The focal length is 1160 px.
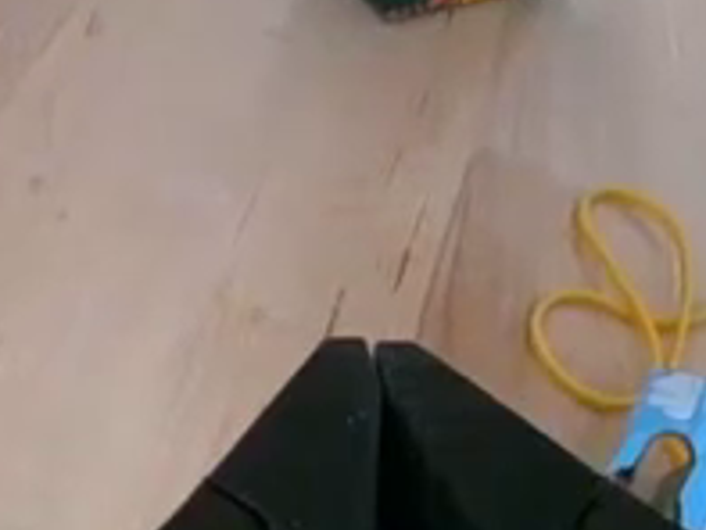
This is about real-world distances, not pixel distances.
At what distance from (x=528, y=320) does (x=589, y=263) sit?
0.089 ft

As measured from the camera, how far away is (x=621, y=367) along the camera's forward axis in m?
0.240

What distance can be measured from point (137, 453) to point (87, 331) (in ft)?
0.076

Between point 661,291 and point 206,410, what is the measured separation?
11.5 cm

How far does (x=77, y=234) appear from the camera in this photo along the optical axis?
20.3cm

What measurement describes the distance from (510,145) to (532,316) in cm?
5.1

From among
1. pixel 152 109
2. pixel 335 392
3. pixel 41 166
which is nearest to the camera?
pixel 335 392

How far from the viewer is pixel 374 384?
0.310 feet

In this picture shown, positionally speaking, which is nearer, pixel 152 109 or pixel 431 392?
pixel 431 392

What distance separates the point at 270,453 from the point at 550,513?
0.065 ft

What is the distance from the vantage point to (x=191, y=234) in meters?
0.214

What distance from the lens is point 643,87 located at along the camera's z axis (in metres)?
0.311

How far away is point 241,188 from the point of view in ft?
0.742

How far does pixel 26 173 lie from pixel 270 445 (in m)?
0.138

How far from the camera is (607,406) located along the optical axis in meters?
0.231

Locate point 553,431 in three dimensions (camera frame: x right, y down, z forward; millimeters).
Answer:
(37, 31, 222)

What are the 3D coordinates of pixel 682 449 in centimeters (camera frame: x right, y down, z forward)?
(5.3, 3.0, 19.5)

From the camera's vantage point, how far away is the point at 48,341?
0.187m

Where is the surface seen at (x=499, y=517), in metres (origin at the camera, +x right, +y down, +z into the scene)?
(0.009, 0.015, 0.072)

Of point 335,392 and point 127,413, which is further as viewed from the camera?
point 127,413

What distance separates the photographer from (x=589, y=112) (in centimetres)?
29.3

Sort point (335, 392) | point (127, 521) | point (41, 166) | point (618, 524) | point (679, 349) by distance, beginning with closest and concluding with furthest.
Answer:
point (618, 524) < point (335, 392) < point (127, 521) < point (41, 166) < point (679, 349)
